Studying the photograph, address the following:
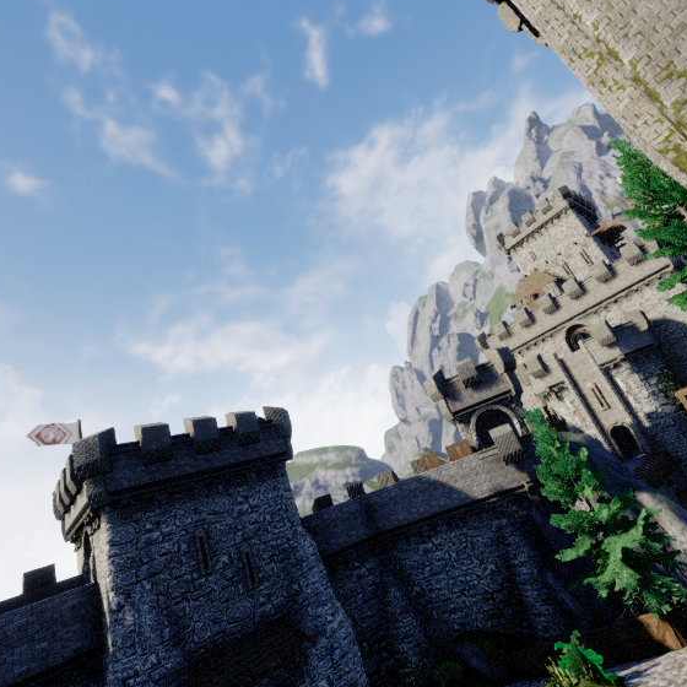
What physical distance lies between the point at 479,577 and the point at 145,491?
790 inches

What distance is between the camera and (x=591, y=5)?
9578mm

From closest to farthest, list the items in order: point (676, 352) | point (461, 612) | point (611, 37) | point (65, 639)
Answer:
point (611, 37)
point (65, 639)
point (461, 612)
point (676, 352)

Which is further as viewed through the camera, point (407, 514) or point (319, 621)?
point (407, 514)

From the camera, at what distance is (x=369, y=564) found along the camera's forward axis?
85.9 ft

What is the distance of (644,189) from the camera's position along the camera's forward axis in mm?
17173

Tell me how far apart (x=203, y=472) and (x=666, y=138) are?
22514 mm

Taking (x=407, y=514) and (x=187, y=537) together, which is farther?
(x=407, y=514)

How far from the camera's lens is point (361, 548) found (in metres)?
26.4

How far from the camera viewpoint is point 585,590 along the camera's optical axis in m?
21.4

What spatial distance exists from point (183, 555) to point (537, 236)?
191 feet

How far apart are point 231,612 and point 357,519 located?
9.97 m

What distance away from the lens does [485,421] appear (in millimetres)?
34009

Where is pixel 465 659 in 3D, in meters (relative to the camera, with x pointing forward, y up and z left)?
(22.75, -17.83, -6.86)

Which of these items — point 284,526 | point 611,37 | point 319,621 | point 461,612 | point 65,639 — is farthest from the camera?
point 461,612

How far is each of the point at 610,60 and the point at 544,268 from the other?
51.2m

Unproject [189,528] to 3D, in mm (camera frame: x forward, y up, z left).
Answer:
(19778, -9224, 7731)

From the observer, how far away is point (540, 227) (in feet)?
185

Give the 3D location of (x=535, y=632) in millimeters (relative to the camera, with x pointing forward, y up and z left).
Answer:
(22395, -16044, -10642)

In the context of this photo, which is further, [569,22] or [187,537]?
[187,537]

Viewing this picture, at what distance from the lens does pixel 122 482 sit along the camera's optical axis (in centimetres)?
1856

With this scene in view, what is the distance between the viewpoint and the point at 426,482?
86.7 ft

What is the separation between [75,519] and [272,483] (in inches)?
415
